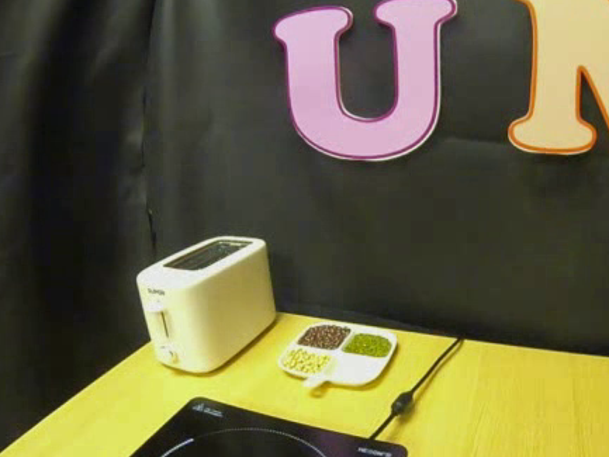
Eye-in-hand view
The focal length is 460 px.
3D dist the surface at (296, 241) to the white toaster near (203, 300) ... 21.4 cm.
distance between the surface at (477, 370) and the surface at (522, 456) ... 18.9 cm.
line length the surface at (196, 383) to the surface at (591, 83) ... 69.9 cm.
